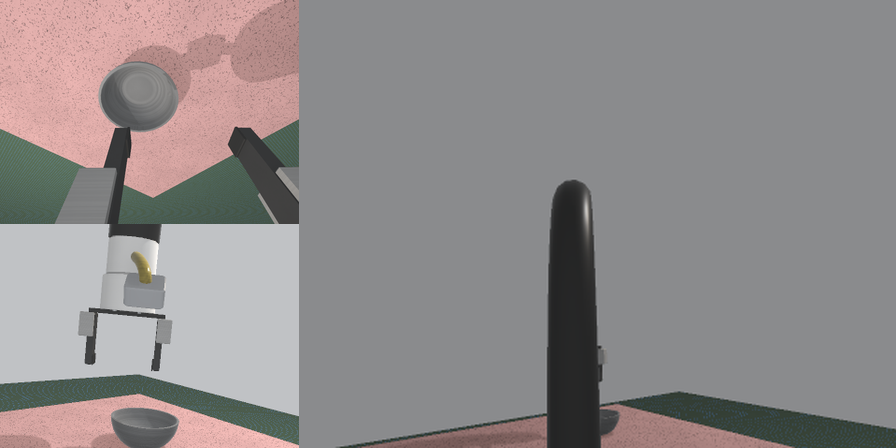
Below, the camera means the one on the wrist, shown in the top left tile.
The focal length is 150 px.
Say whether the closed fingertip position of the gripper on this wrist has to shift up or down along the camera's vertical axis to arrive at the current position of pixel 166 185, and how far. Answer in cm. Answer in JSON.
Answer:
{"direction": "down", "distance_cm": 16.5}

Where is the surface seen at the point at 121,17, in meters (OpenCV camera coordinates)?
(-0.032, -0.108, 0.168)

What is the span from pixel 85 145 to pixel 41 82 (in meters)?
0.133

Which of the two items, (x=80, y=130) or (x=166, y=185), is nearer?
(x=80, y=130)

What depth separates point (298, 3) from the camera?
161mm

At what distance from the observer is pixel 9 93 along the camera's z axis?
22.1 cm

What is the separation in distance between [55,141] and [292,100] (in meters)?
0.408

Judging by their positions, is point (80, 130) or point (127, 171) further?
point (127, 171)

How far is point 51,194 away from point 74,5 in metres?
2.853

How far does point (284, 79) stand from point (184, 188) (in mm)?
2286

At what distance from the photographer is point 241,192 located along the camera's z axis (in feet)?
7.320

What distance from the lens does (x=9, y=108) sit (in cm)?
23.7

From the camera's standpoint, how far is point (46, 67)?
0.200 metres

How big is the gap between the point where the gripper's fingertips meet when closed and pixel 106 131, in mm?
179

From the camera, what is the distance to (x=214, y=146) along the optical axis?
0.289 meters

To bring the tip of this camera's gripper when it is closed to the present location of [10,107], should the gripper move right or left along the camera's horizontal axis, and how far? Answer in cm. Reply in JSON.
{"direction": "left", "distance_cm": 24.7}

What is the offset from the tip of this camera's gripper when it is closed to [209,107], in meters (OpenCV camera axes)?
(0.072, -0.026, 0.118)

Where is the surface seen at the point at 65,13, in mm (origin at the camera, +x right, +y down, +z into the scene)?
(-94, -110, 166)

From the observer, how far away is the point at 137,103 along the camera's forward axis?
0.746 feet

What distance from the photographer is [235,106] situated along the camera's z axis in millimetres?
236

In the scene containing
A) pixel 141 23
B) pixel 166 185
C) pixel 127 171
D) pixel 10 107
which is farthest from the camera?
pixel 166 185

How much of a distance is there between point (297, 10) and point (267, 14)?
32 mm

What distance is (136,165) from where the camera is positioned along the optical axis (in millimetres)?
322

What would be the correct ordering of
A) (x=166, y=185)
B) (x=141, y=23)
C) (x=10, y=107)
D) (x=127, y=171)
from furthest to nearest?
(x=166, y=185), (x=127, y=171), (x=10, y=107), (x=141, y=23)

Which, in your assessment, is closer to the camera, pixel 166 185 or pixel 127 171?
pixel 127 171

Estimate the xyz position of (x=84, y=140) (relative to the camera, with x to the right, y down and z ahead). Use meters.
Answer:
(-0.122, 0.054, 0.278)

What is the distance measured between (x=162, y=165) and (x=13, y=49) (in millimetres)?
309
